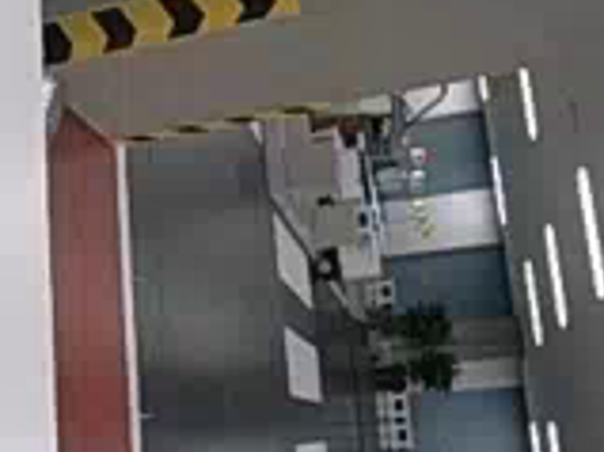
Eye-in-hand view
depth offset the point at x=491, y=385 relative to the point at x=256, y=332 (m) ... 7.67
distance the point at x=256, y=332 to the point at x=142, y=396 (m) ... 2.41
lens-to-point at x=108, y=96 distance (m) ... 2.58
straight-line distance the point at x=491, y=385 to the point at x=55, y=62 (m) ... 11.72
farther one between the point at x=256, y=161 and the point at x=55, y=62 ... point at x=256, y=161
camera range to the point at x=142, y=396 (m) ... 3.05
